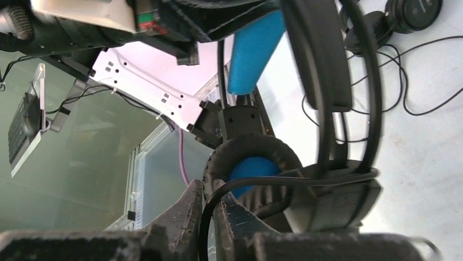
To reach the ear cup at <381, 35> from the image centre, should the gripper move towards or away from the image's left edge?
Answer: away from
If a wipe transition reveals the image starting from the left edge, is the gripper revealed before or after the bulky black headphones at <409, 15>?
Answer: before
Sliding the ear cup at <381, 35> straight sideways out of the frame, which way is the longer trip, right or left?
Answer: left
